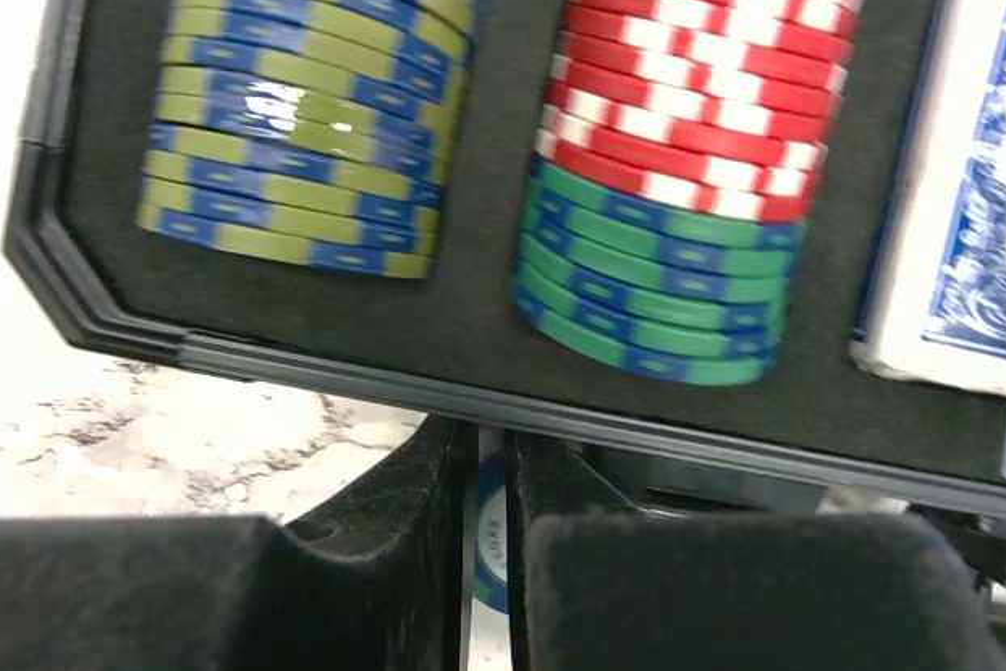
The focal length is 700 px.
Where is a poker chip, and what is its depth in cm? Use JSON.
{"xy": [701, 57], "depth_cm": 8.4}
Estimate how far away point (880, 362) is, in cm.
9.9
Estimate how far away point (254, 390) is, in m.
0.150
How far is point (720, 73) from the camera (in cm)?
8.3
